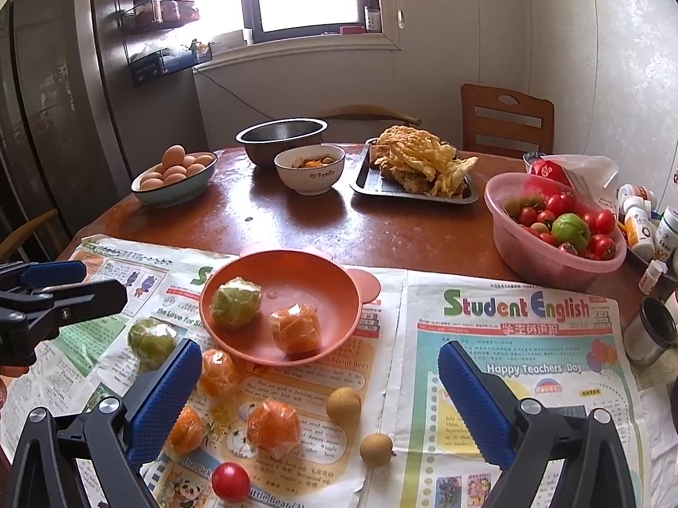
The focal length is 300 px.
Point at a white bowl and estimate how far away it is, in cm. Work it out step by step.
Location: (308, 182)
Edge pixels: (279, 176), (343, 164)
Apparent span = √((343 − 279)² + (176 − 164)²) = 65 px
Actual span ≈ 10.1 cm
Depth = focal length × actual span / apparent span = 300 × 10.1 / 65 = 46.6 cm
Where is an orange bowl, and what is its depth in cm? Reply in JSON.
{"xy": [289, 276], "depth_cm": 31.7}
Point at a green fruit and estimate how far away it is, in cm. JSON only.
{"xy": [570, 228], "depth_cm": 22.7}
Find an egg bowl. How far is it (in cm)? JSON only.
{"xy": [187, 188], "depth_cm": 48.2}
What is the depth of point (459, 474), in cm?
15.2
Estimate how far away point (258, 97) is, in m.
1.153
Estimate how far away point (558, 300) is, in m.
0.239
